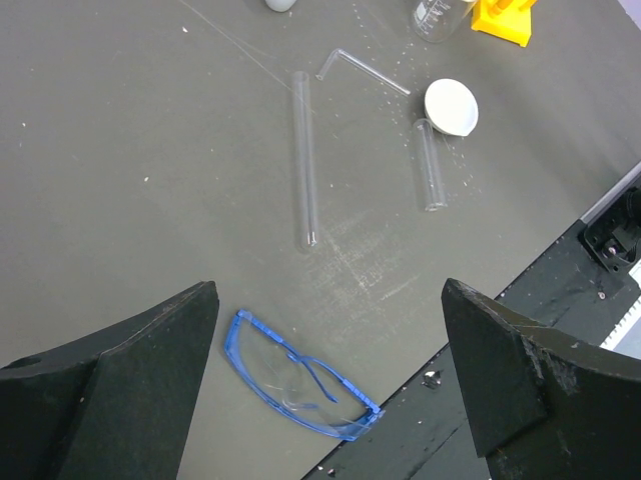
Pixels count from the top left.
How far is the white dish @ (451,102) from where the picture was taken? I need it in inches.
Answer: 16.8 inches
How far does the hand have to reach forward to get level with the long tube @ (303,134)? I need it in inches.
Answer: 9.9 inches
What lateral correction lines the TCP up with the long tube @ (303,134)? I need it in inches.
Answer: 1.0 inches left
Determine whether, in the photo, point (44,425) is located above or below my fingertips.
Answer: below
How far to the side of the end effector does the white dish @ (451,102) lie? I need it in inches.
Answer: 5.3 inches right
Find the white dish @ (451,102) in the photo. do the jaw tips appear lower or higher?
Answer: lower
